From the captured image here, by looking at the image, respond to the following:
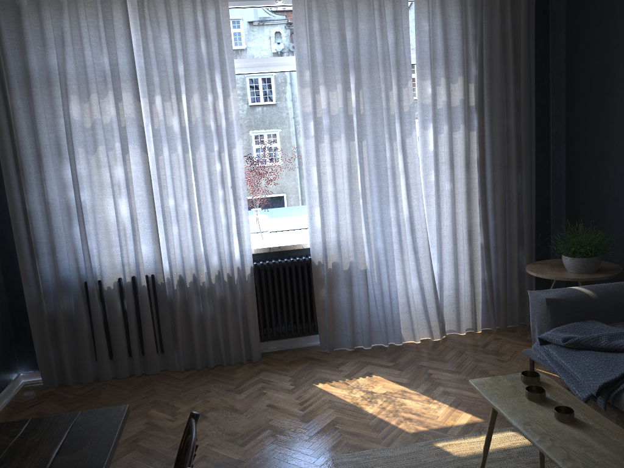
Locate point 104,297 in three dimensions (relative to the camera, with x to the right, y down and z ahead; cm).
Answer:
(-148, 39, 386)

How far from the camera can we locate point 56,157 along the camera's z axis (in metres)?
3.64

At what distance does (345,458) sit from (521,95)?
295 centimetres

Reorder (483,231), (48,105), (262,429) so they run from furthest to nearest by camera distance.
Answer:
(483,231) → (48,105) → (262,429)

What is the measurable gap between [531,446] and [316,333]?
6.50 feet

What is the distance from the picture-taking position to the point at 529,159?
417 centimetres

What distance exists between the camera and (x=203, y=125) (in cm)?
376

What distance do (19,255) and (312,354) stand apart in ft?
7.19

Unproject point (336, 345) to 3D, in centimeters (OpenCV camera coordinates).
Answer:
(19, 79, 419)

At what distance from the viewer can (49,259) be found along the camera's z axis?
12.3 feet

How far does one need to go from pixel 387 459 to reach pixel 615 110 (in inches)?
109

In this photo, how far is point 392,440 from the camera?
2.84 meters

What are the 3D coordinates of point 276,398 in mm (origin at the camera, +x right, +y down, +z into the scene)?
(-227, 990, 3439)

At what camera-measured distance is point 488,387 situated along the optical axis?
2150 mm

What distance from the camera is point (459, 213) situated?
13.6 feet

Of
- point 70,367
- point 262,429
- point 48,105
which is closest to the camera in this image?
point 262,429

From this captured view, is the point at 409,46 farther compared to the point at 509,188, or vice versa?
the point at 509,188

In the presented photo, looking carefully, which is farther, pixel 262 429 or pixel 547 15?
pixel 547 15

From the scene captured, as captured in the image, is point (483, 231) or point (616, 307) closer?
point (616, 307)

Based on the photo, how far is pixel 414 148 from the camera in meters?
4.03

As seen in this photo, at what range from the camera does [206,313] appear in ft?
12.9

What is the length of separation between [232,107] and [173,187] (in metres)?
0.70

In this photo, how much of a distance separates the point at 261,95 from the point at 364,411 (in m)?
2.46
